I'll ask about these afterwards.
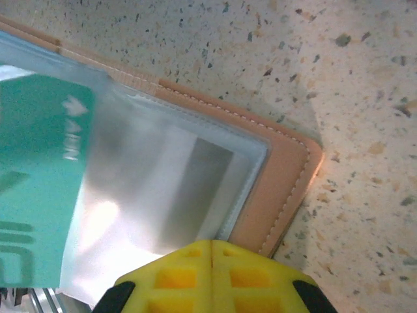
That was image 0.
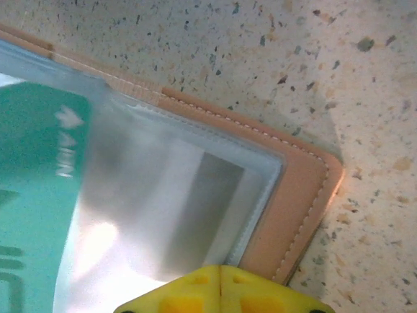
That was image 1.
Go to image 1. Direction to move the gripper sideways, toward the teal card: left.
